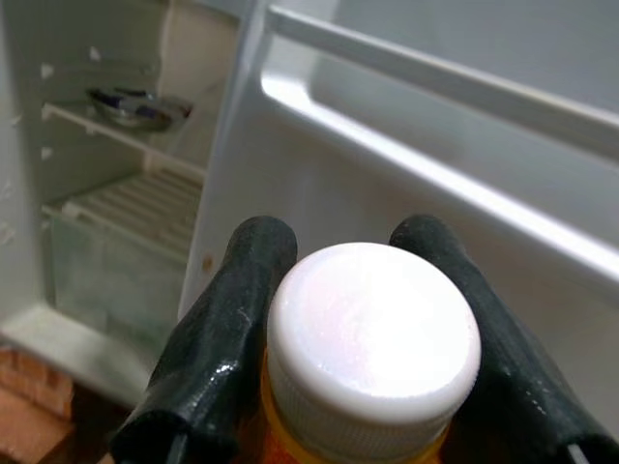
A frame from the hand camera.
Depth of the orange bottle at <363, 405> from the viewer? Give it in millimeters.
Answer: 51 millimeters
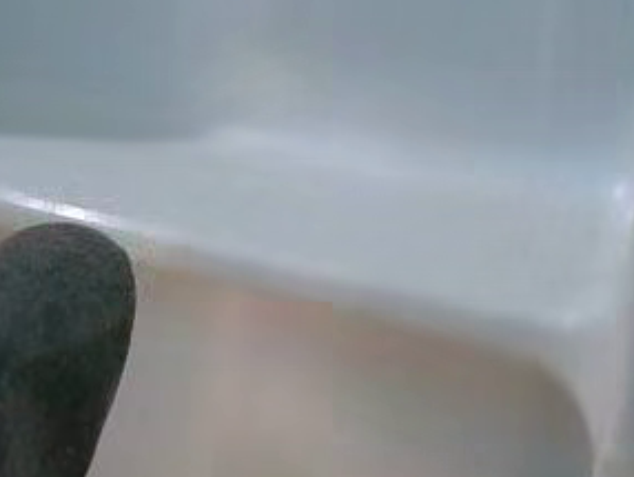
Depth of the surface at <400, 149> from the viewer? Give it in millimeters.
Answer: 216 millimeters
